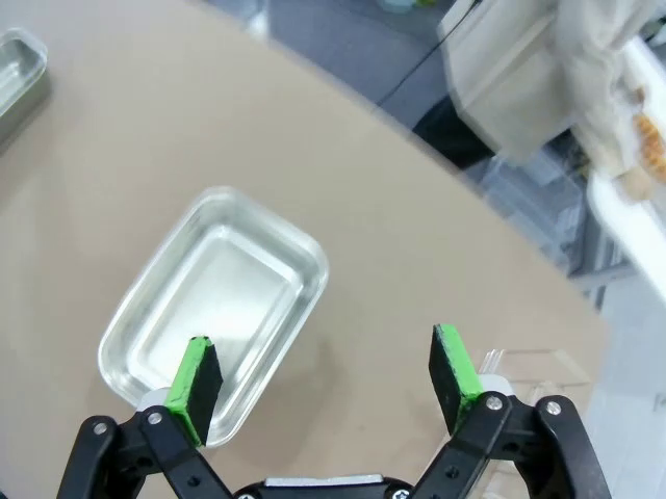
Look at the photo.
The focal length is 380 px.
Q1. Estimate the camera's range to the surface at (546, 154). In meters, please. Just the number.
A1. 1.69

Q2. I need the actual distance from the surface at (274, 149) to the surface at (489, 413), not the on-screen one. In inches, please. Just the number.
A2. 14

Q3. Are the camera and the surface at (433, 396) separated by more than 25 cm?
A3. Yes

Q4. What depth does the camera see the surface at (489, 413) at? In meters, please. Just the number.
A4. 0.09

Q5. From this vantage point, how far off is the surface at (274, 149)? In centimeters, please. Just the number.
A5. 39

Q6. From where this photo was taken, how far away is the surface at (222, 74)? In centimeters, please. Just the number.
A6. 40

